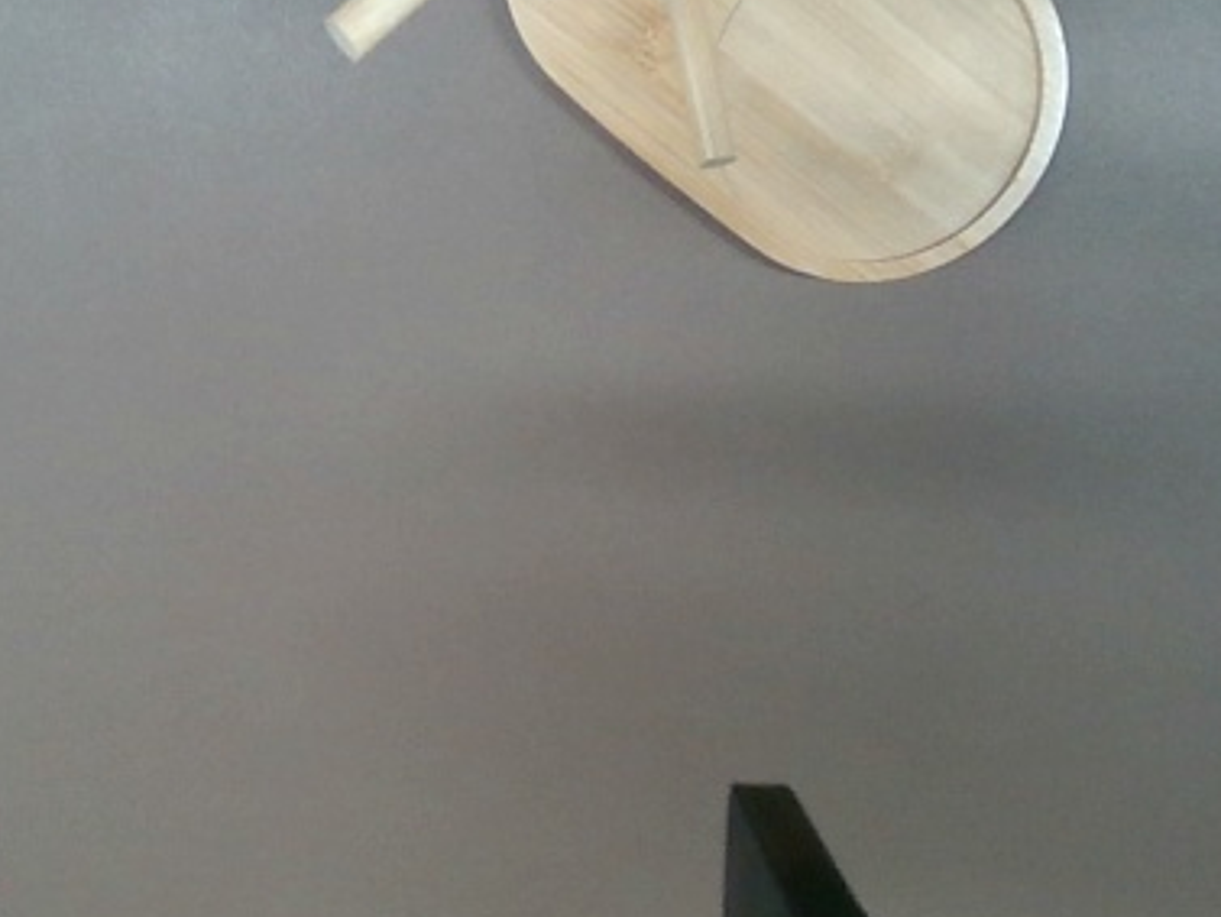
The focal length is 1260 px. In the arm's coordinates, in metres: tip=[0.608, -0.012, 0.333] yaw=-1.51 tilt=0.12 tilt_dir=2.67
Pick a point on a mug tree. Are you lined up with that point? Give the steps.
Mug tree: pixel (850, 76)
Where the gripper would land: (462, 372)
Gap right in the image ~ 0.143 m
Gap up in the image ~ 0.111 m
Image right, in the arm's axes = (cos(yaw), sin(yaw)) = (cos(-1.51), sin(-1.51)) = (0.061, -0.998)
Image up, in the arm's axes = (-sin(yaw), cos(yaw)) = (0.998, 0.061)
Move = gap right * image right + gap up * image up = 0.143 * (0.061, -0.998) + 0.111 * (0.998, 0.061) = (0.120, -0.136) m
Goal = tip + move = (0.608, -0.012) + (0.120, -0.136) = (0.728, -0.148) m
Length of the move = sqrt(0.120**2 + (-0.136)**2) = 0.181 m
Lined up (within 0.02 m)? 0.181 >= 0.02, so no
